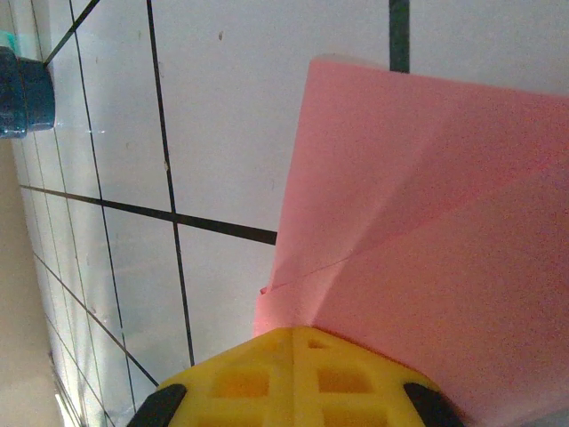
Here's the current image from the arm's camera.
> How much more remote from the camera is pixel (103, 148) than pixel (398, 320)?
124 millimeters
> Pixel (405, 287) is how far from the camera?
69 millimeters
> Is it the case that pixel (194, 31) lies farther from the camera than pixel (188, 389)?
yes
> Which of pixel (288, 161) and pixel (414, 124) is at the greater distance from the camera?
pixel (288, 161)
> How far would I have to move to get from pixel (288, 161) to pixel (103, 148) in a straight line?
150 millimeters
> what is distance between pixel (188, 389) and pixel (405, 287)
45 millimeters
